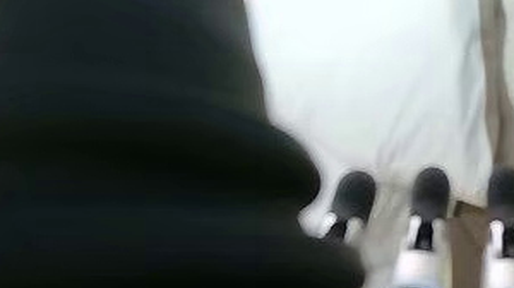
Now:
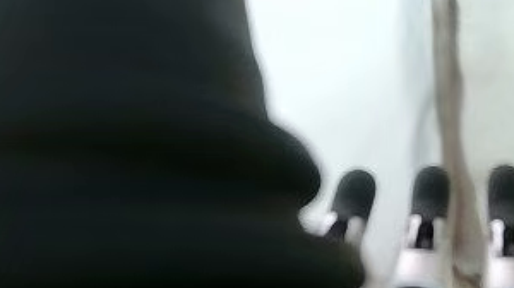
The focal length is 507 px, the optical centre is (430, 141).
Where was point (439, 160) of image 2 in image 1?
[484, 87]
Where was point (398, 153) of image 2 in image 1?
[446, 85]
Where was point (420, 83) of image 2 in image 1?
[468, 20]
